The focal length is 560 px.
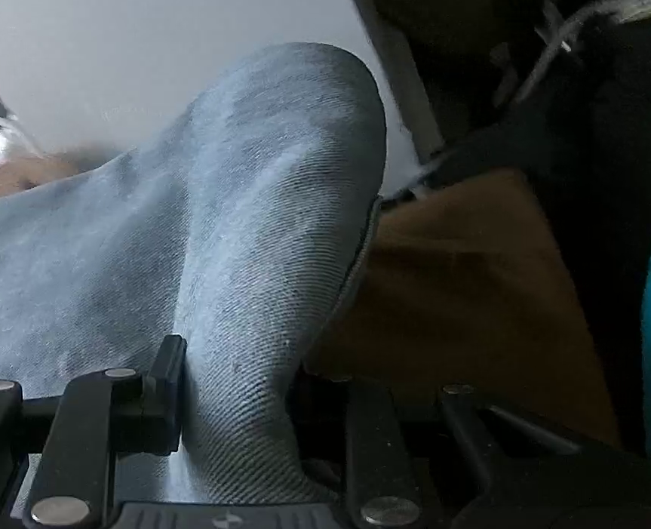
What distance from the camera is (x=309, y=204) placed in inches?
4.21

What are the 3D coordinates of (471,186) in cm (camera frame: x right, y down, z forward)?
(8.5, -4.3, 31.6)

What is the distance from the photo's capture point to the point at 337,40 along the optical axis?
0.309 meters

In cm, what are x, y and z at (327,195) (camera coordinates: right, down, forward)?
(0.0, -1.3, 10.8)

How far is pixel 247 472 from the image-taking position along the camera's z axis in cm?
9.0

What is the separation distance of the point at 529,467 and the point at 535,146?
0.303 m

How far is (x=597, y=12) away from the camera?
387mm

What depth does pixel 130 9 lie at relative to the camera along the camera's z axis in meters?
0.287

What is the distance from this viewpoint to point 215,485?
9.1cm

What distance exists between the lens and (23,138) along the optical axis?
0.419m

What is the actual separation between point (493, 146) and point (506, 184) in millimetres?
54

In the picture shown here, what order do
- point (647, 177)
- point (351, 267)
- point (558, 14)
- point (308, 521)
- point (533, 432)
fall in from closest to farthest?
point (308, 521)
point (533, 432)
point (351, 267)
point (647, 177)
point (558, 14)

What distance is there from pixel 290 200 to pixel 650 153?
24.9 cm

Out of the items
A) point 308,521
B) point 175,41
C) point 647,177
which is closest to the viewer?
point 308,521

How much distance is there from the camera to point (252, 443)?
90mm

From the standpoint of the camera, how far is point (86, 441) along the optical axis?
68 mm

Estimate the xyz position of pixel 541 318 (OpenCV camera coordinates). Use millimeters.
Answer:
(102, 27, 249)

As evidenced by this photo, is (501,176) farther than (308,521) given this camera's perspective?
Yes

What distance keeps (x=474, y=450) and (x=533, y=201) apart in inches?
10.19

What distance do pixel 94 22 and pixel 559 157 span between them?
0.967ft

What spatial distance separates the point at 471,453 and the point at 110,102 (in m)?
0.334

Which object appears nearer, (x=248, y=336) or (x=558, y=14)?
(x=248, y=336)

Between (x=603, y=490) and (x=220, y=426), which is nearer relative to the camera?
(x=603, y=490)
